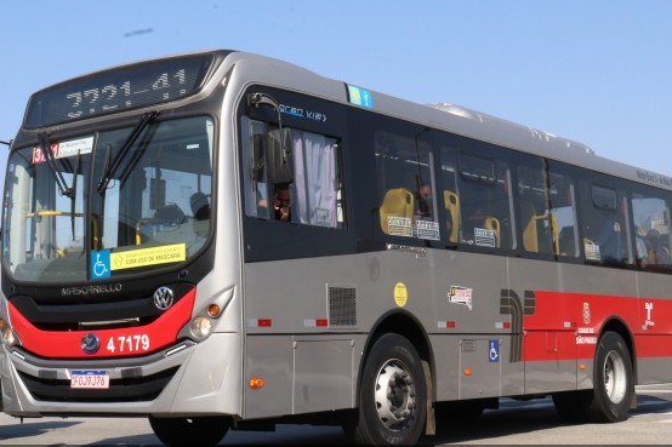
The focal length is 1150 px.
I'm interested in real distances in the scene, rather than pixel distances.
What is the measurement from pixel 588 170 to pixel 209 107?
747 centimetres

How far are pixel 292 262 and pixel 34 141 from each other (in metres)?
2.68

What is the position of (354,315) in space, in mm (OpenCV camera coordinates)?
(168, 824, 10267)

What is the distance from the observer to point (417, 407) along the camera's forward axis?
1097cm

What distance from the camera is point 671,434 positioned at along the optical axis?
12.8 meters

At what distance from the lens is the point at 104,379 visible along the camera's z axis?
9.18 m

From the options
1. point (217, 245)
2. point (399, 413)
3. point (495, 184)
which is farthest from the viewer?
point (495, 184)

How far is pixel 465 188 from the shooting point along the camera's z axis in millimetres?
12403

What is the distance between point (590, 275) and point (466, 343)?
135 inches

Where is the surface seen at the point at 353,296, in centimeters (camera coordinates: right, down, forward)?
(16, 65, 1027)

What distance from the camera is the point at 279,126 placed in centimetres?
953

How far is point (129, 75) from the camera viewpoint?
10.0m

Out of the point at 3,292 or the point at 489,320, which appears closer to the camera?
the point at 3,292

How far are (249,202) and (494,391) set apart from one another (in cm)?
430

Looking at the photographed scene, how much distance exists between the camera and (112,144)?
966 cm

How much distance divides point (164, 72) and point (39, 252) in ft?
6.24

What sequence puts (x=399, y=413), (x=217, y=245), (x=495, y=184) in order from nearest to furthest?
1. (x=217, y=245)
2. (x=399, y=413)
3. (x=495, y=184)

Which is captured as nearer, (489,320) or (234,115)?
(234,115)

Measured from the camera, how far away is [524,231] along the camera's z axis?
44.0ft

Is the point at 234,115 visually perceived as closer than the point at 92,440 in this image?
Yes

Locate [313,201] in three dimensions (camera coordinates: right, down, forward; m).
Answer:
(-0.20, -0.19, 10.09)

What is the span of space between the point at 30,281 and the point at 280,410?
8.08 ft

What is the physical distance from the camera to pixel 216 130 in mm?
9220
